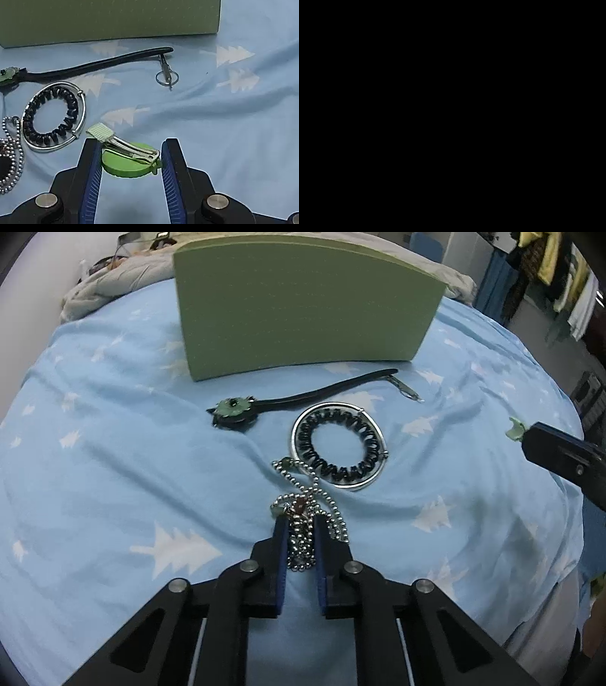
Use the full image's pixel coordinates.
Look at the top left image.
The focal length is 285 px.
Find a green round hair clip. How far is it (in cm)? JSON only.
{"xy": [125, 165], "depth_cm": 11.1}
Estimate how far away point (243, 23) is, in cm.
26.7
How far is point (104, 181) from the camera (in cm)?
17.8
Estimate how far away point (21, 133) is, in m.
0.221
